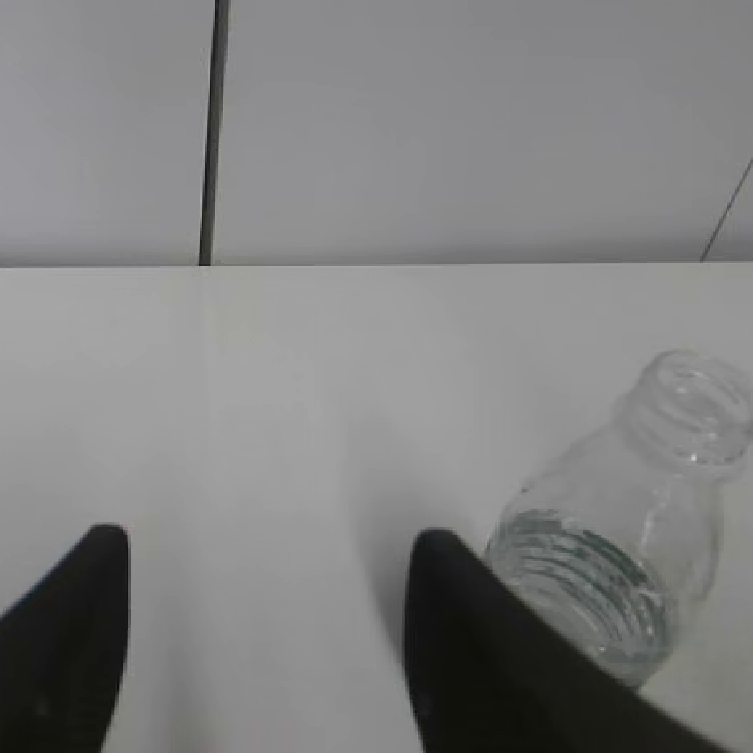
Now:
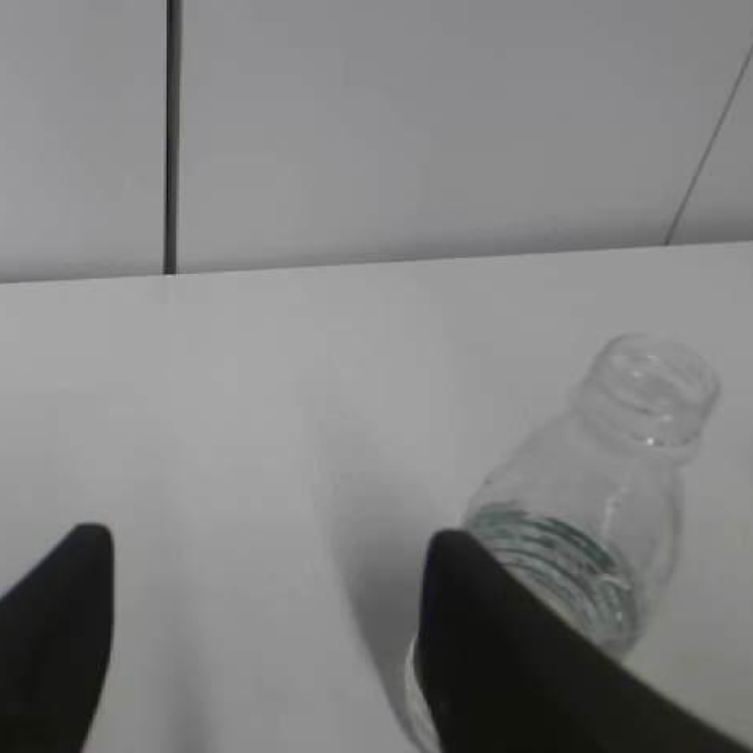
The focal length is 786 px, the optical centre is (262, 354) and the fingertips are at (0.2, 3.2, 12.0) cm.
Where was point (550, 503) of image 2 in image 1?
[587, 515]
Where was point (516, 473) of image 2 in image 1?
[555, 482]
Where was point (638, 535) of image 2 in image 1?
[675, 551]
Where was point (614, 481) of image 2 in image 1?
[654, 496]
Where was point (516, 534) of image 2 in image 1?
[548, 543]
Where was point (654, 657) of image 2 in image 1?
[686, 674]
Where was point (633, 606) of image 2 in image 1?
[664, 622]
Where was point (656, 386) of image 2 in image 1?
[701, 404]
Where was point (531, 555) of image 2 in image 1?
[562, 564]
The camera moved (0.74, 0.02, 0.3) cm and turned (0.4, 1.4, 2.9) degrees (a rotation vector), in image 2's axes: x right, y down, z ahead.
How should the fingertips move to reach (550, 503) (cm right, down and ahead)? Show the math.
Same point in image 1: (587, 515)
Lens distortion: small
Corrected for the turn = (587, 515) rotated by (-0.4, -1.4, -2.9) degrees = (573, 503)
Parallax in x = 573 − 550 = 23 px
Pixels from centre = 573 − 262 = 311 px
Depth = (focal length × move right − pixels from centre × move ahead) / parallax = (786 × 0.74 − 311 × 0.3) / 23 = (581.64 − 93.3) / 23 = 488.34 / 23 = 21.2 cm
Right of the camera = (x − centre x) × depth / focal length = (550 − 262) × 21.2 / 786 = 7.8 cm
Down from the camera = (y − centre y) × depth / focal length = (503 − 354) × 21.2 / 786 = 4.0 cm
From the fingertips = (right, down, depth) − fingertips = (7.8, 4.0, 21.2) − (0.2, 3.2, 12.0) = (7.6, 0.8, 9.2) cm
Between the fingers? no
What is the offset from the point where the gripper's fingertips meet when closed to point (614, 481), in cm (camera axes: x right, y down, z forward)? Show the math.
Same point in image 1: (654, 496)
Lens distortion: small
Corrected for the turn = (654, 496) rotated by (-0.4, -1.4, -2.9) degrees = (637, 481)
Parallax in x = 637 − 614 = 23 px
Pixels from centre = 637 − 262 = 375 px
Depth = (focal length × move right − pixels from centre × move ahead) / parallax = (786 × 0.74 − 375 × 0.3) / 23 = (581.64 − 112.5) / 23 = 469.14 / 23 = 20.4 cm
Right of the camera = (x − centre x) × depth / focal length = (614 − 262) × 20.4 / 786 = 9.1 cm
Down from the camera = (y − centre y) × depth / focal length = (481 − 354) × 20.4 / 786 = 3.3 cm
From the fingertips = (right, down, depth) − fingertips = (9.1, 3.3, 20.4) − (0.2, 3.2, 12.0) = (8.9, 0.1, 8.4) cm
Between the fingers? no
